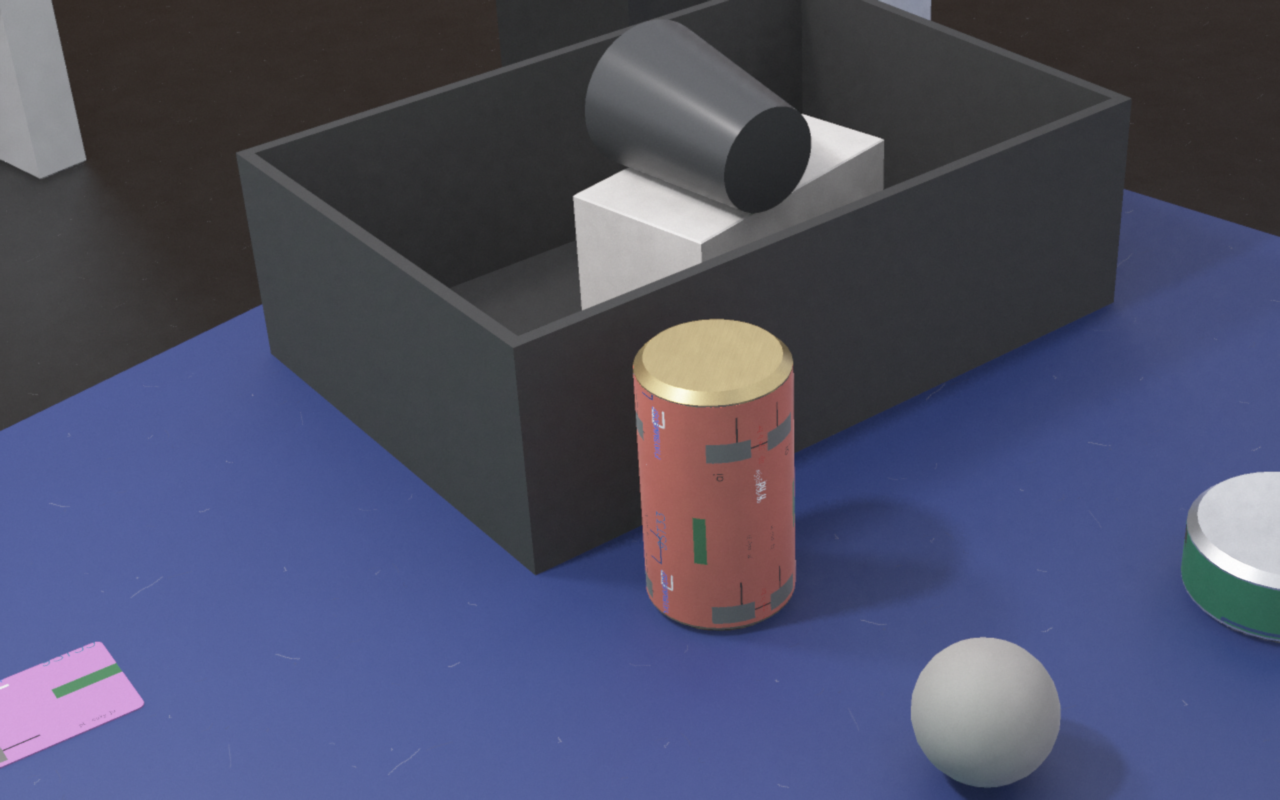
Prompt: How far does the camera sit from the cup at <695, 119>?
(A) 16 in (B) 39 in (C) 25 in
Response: (B) 39 in

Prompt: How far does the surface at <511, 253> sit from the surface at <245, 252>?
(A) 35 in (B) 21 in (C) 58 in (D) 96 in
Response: (C) 58 in

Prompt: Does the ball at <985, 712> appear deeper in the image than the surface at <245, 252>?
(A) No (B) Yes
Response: (A) No

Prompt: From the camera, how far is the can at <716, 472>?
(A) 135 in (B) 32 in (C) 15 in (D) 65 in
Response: (B) 32 in

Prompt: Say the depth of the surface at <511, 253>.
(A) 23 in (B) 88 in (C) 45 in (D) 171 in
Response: (C) 45 in

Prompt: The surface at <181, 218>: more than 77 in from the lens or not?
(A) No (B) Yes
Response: (B) Yes

